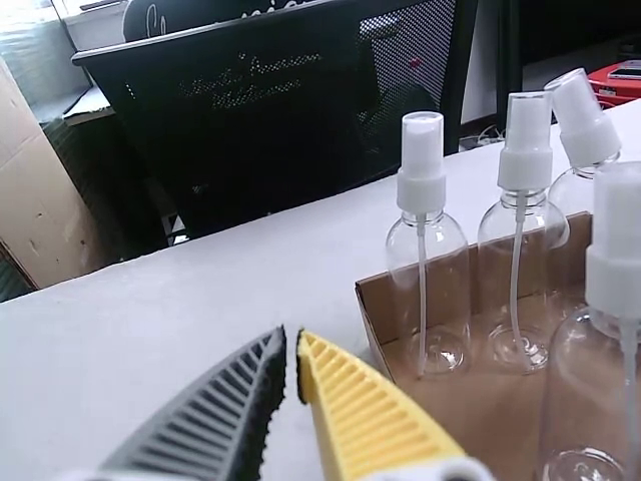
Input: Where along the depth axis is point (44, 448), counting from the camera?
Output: 30.4 cm
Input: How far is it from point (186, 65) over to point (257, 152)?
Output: 13.7 cm
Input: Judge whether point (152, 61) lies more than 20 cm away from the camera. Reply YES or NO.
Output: YES
